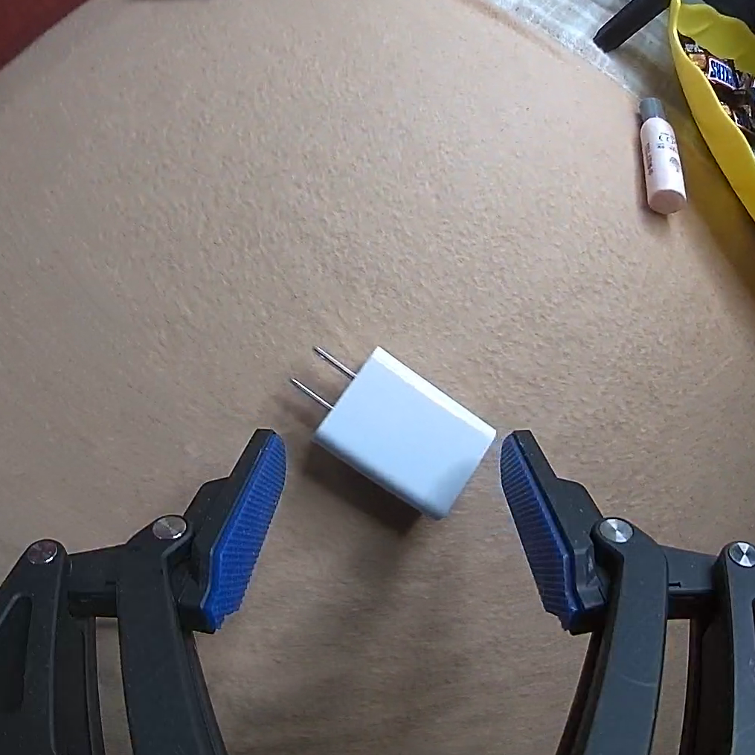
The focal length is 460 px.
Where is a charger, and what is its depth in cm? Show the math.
Location: (405, 441)
Opposite edges: (354, 468), (418, 375)
Size in the image = sqrt((418 - 354)^2 + (468 - 375)^2) = 113 px
Physical size ≈ 3.4 cm
Distance = focal length * physical size / size in the image = 460 * 3.4 / 113 = 13.8 cm
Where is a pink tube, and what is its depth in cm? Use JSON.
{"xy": [660, 155], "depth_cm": 19.3}
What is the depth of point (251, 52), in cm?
19.4
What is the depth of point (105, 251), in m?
0.158
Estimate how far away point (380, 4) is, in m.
0.216
